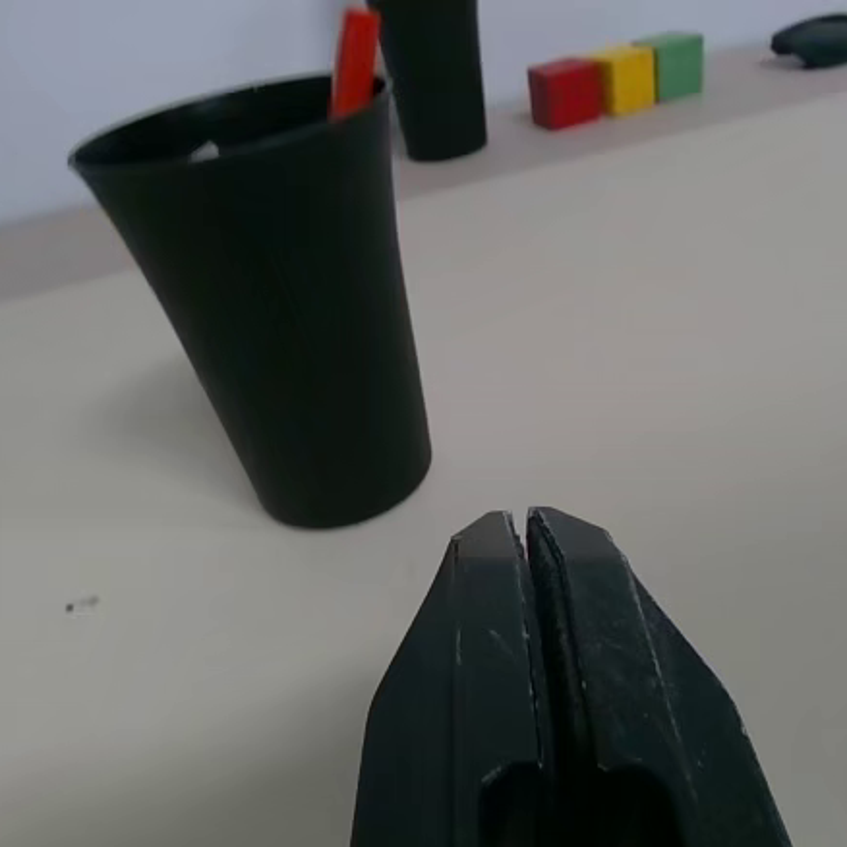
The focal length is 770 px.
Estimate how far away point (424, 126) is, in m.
0.53
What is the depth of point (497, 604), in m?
0.07
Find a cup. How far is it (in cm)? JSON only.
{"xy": [250, 204], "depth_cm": 17.2}
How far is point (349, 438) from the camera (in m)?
0.22
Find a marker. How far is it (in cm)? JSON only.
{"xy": [354, 33], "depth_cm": 19.8}
